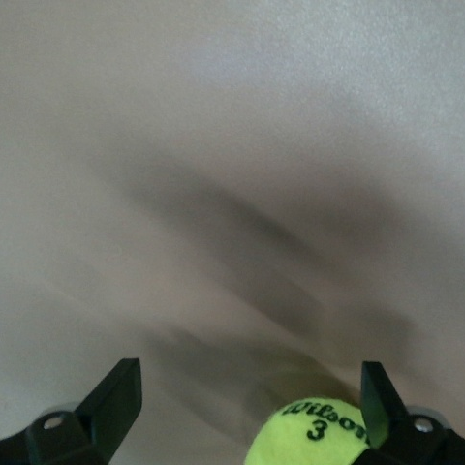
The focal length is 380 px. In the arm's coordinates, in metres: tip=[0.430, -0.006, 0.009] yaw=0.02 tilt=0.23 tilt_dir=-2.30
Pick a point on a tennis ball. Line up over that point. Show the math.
Tennis ball: at (308, 438)
Spot straight below the gripper: (259, 355)
Offset right in the image ~ 0.025 m
Offset up in the image ~ -0.015 m
Image right, in the arm's axes = (cos(yaw), sin(yaw)) = (cos(0.02), sin(0.02)) = (1.000, 0.020)
Image up, in the arm's axes = (-sin(yaw), cos(yaw)) = (-0.020, 1.000)
Move = offset right * image right + offset up * image up = 0.025 * (1.000, 0.020) + (-0.015) * (-0.020, 1.000) = (0.025, -0.014) m
Target = tip + move = (0.430, -0.006) + (0.025, -0.014) = (0.455, -0.020) m
Distance to move = sqrt(0.025**2 + (-0.014)**2) = 0.029 m
Lined up before moving (within 0.02 m)? 0.029 >= 0.02, so no
